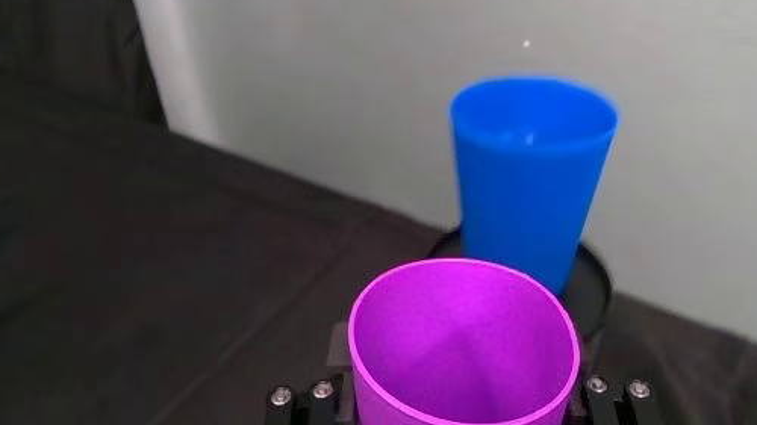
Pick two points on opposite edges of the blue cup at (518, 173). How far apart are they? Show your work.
True size ≈ 5.2 cm
Endpoints: (456, 154), (592, 196)
Size in the image = √((592 - 456)² + (196 - 154)²) = 142 px
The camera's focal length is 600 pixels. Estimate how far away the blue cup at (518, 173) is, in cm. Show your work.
Depth = focal length · true size / size in the image = 600 · 5.2 / 142 = 22.0 cm
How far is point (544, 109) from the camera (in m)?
0.252
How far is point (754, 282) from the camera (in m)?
0.660
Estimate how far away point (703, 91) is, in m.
0.591
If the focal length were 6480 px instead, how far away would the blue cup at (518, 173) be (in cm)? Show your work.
Depth = focal length · true size / size in the image = 6480 · 5.2 / 142 = 237.3 cm
